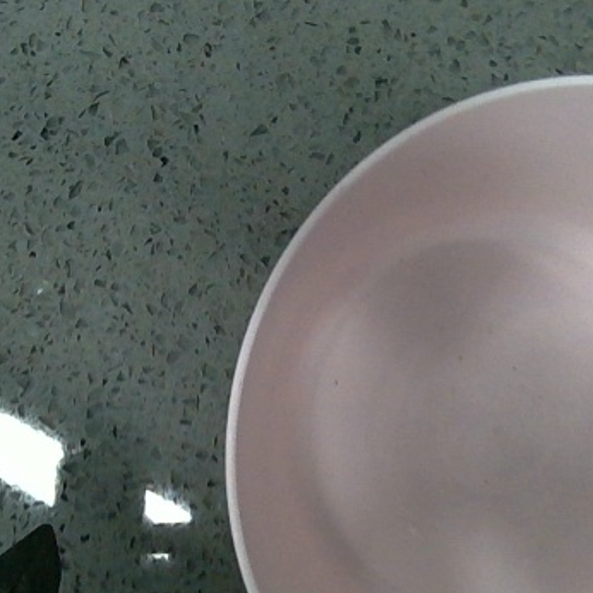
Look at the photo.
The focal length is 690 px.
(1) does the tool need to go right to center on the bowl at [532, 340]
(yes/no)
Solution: yes
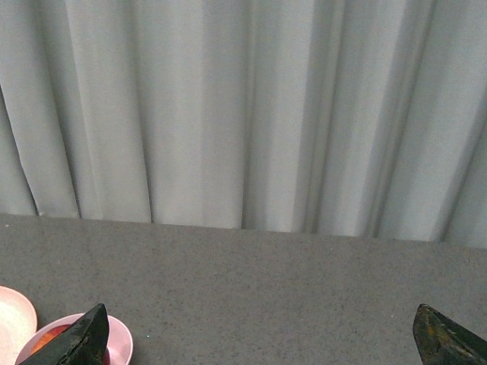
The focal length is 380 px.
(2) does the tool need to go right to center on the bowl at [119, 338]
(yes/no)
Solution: no
